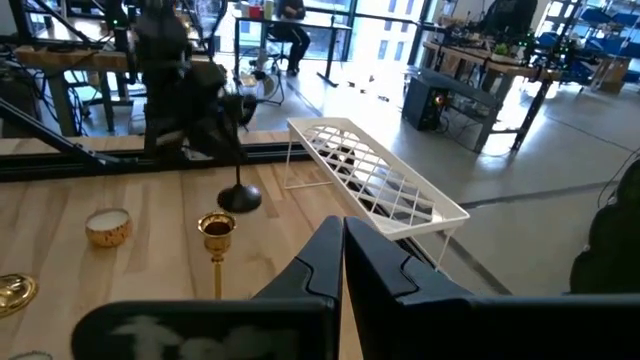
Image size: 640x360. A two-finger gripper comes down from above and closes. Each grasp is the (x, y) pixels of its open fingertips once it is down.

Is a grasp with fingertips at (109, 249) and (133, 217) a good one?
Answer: Yes

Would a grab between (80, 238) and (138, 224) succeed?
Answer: Yes

